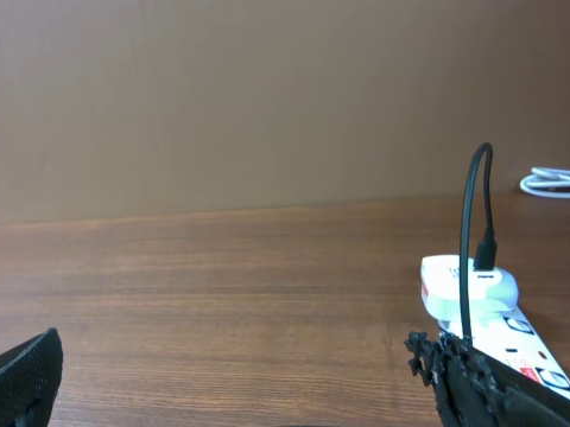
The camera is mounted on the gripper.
lateral correction for the white plug at pixel [493, 288]: right
approach-axis distance from the fingertips to the white plug at pixel [493, 288]: 7.3 inches
